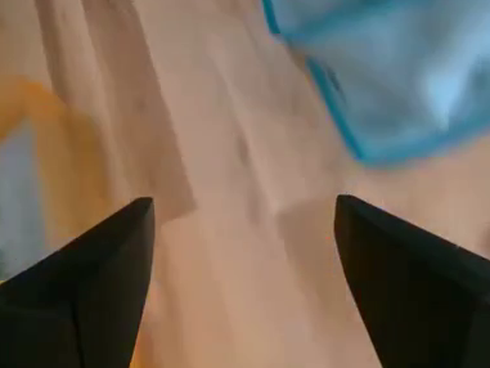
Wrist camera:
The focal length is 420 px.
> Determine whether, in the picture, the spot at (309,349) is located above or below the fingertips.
The spot at (309,349) appears below the fingertips in the picture.
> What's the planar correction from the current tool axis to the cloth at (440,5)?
Move 11.7 centimeters to the right and 4.7 centimeters up.
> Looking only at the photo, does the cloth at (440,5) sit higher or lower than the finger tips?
The cloth at (440,5) is higher in the photo.
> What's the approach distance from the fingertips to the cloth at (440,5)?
14.3 centimeters along the approach axis.
